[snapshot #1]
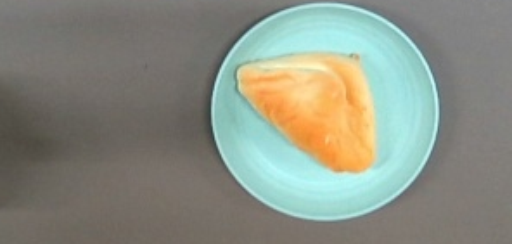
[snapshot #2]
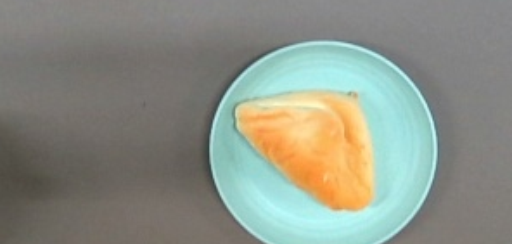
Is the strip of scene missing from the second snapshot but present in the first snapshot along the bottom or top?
bottom
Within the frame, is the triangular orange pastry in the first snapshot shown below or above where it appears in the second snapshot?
above
